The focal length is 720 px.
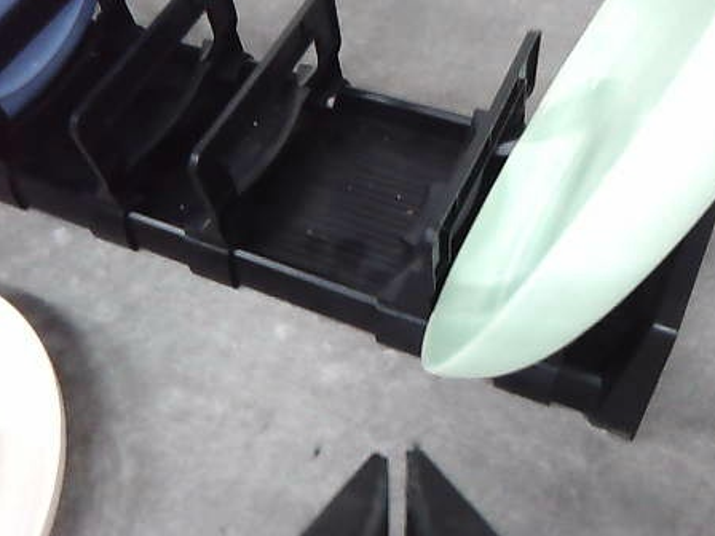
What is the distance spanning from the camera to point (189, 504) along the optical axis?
272 mm

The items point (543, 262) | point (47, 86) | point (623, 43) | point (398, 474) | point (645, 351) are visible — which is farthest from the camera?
point (47, 86)

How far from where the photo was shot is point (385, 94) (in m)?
0.378

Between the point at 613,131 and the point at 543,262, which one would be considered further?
the point at 613,131

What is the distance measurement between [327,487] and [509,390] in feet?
0.258

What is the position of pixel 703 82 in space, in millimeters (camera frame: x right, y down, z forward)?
(61, -33, 128)

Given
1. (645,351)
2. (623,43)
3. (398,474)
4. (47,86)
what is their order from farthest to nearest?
(47,86)
(623,43)
(645,351)
(398,474)

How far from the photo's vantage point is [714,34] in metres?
0.126

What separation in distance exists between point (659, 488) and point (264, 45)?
30.5 centimetres

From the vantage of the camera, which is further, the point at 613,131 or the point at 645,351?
the point at 613,131

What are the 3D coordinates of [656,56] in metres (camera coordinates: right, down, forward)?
(0.102, -0.072, 0.245)

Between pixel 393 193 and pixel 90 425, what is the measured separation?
0.163 m

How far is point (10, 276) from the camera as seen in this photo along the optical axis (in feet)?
1.135

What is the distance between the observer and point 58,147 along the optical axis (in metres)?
0.364

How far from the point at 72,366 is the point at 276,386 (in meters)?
0.091

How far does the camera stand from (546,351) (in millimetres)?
180

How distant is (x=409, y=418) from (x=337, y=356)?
4.1 centimetres

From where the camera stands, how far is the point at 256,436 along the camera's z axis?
0.283 meters

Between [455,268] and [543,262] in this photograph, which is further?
[455,268]

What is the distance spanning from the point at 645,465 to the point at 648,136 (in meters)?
0.162

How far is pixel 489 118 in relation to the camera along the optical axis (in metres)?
0.259

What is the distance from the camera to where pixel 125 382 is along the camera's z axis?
0.306m

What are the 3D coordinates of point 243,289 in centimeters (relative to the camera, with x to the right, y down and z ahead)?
(-5.0, 1.0, 32.2)
